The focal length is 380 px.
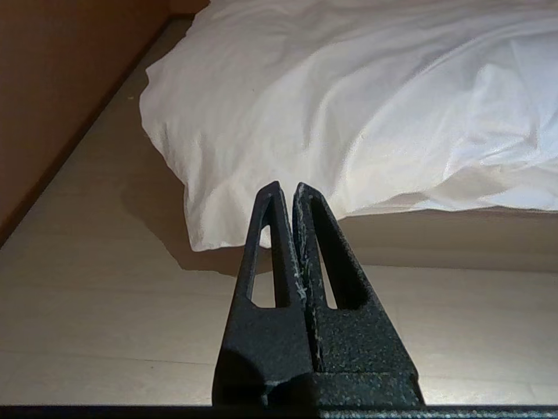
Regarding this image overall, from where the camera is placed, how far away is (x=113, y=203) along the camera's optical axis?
50.15 inches

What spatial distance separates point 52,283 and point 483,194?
113.2cm

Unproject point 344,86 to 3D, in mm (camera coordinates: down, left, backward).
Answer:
(-220, -117, -678)

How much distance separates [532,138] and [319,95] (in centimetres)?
37.3

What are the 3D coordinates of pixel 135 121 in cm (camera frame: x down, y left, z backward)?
(-38.5, 62.8, -161.4)

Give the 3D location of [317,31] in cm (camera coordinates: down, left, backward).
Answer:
(-36.3, -7.7, -76.6)

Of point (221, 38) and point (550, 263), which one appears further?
point (550, 263)

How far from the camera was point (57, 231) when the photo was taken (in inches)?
46.40

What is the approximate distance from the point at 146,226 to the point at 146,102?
1.771 ft

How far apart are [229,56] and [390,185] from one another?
0.406 m

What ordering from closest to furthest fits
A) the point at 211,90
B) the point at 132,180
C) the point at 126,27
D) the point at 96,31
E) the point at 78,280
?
the point at 211,90, the point at 78,280, the point at 132,180, the point at 96,31, the point at 126,27

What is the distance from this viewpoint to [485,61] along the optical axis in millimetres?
660

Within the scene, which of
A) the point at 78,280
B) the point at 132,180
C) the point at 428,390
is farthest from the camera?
the point at 132,180

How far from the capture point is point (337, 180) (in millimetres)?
707

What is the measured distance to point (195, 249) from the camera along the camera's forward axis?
925mm

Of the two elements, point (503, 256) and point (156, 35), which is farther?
point (156, 35)

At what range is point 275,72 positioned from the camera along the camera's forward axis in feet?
2.302

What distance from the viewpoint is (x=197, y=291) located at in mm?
1039

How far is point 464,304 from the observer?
103.0cm

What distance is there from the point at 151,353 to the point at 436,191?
0.765m

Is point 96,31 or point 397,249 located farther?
point 96,31

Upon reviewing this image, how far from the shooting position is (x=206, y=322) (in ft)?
3.193

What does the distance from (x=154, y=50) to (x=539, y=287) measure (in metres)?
2.211
